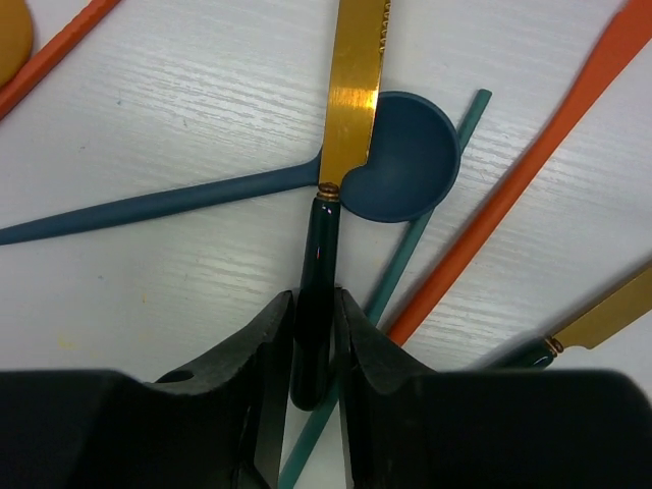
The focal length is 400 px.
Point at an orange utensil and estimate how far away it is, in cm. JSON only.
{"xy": [529, 172], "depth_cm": 13.7}
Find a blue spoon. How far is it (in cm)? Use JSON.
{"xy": [401, 168], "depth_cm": 13.0}
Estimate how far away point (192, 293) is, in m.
0.152
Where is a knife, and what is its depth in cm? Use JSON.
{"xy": [351, 92], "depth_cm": 12.4}
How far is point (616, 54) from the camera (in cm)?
13.0
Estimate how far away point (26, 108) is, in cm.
13.7
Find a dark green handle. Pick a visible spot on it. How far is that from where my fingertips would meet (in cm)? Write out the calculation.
Where the fingertips would meet: at (313, 299), depth ~ 14.9 cm
Dark green handle: at (318, 245), depth ~ 13.7 cm
Ahead = object depth - fingertip depth = 13.7 - 14.9 = -1.2 cm
Right of the fingertips ~ 0.2 cm
Down from the fingertips ~ -2.0 cm
Distance = sqrt(ahead**2 + right**2 + down**2) = sqrt((-1.2)**2 + 0.2**2 + (-2.0)**2) = 2.3 cm
